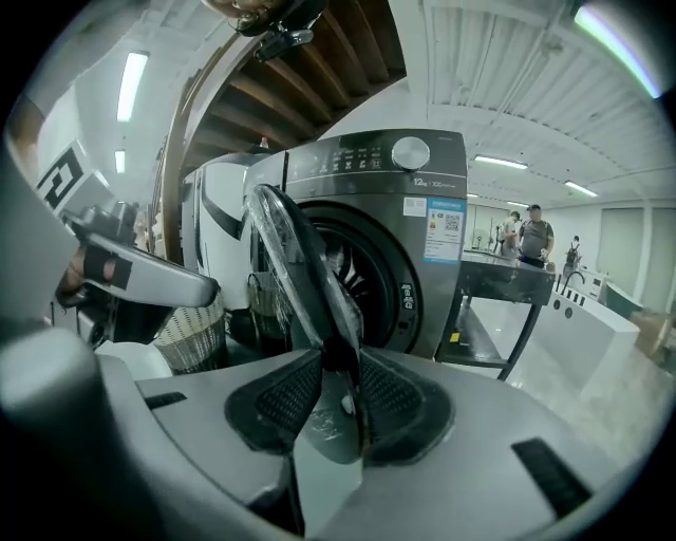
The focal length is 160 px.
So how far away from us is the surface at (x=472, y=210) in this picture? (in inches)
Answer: 170.3 in
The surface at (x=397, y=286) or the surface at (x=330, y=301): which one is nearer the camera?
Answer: the surface at (x=330, y=301)
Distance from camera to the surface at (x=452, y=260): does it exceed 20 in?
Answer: no
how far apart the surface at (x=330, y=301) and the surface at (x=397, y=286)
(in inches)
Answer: 9.1 in
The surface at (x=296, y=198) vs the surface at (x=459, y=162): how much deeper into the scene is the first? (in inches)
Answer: 5.3 in
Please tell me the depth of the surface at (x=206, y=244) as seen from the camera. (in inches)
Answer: 26.8 in
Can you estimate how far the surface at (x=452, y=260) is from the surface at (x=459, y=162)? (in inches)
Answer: 7.0 in
